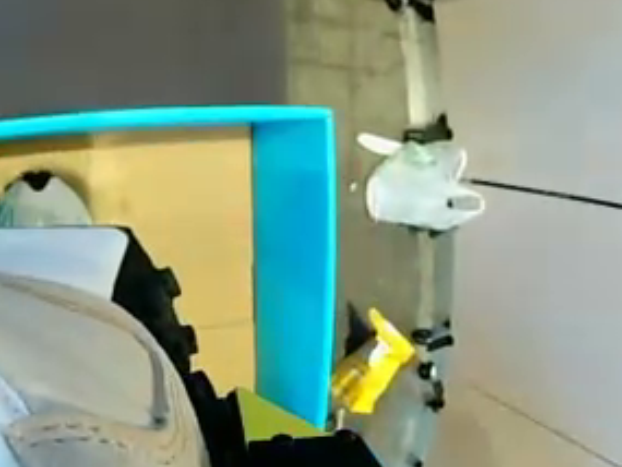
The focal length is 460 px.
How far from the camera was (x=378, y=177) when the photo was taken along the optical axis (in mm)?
1560

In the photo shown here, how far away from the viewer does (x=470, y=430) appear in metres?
1.795

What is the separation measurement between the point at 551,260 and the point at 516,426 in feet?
2.213

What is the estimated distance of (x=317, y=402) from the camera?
0.403 metres

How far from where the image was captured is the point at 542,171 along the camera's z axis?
130.6 centimetres

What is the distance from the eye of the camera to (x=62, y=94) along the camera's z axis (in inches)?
13.90

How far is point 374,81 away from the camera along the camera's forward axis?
1522 millimetres

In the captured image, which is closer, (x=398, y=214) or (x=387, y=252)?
(x=398, y=214)

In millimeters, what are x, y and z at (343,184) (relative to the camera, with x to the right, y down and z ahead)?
(110, -160, 1514)

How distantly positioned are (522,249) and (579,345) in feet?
1.238

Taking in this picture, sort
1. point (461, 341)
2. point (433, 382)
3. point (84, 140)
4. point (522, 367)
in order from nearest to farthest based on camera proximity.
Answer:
point (84, 140), point (522, 367), point (461, 341), point (433, 382)

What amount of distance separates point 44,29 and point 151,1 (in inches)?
4.21

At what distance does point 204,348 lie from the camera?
474 mm

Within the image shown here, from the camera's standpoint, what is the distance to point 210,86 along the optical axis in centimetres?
43.1

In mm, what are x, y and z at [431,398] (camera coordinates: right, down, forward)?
(594, 757, 2023)

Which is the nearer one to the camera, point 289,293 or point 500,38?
point 289,293

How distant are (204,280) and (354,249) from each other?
116.0 centimetres

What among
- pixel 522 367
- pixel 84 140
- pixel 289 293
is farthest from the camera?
pixel 522 367

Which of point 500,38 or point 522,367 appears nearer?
point 500,38

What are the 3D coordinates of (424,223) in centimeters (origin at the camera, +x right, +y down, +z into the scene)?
(38.6, -3.1, 152.3)

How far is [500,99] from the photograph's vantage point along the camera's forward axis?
137.9 cm

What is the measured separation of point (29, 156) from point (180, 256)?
0.576 ft

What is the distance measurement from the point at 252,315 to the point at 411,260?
4.439 feet
